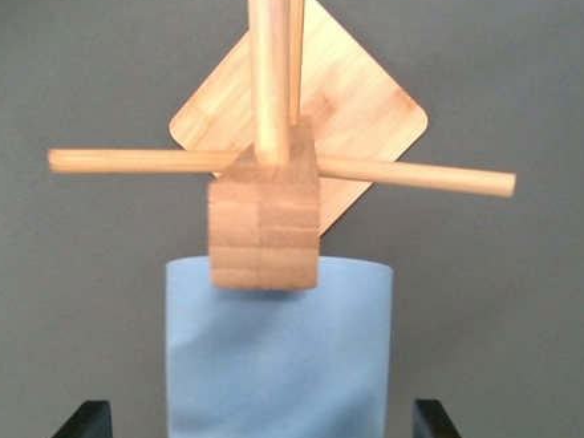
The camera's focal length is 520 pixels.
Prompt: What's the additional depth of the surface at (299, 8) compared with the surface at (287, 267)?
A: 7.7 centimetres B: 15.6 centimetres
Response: B

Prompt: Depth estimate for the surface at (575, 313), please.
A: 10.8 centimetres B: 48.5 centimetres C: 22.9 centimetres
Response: B

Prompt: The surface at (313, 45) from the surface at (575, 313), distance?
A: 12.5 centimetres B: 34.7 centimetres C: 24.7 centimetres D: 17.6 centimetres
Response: B

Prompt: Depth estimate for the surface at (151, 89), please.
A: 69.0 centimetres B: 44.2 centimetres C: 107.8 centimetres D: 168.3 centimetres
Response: B

